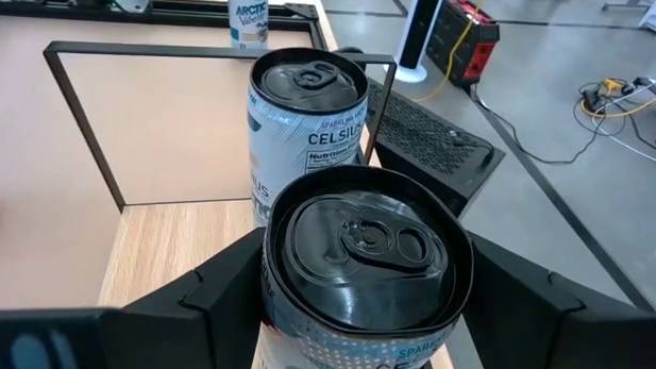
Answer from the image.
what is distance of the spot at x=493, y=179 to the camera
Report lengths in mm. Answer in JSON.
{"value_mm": 1696}

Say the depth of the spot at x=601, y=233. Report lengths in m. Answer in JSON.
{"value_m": 1.541}

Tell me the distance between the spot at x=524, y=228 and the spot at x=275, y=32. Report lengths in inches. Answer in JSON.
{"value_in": 54.4}

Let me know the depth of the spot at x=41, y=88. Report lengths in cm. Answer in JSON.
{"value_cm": 43.8}

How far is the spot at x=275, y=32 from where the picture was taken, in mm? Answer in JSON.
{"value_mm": 622}

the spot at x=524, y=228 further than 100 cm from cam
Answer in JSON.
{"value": true}

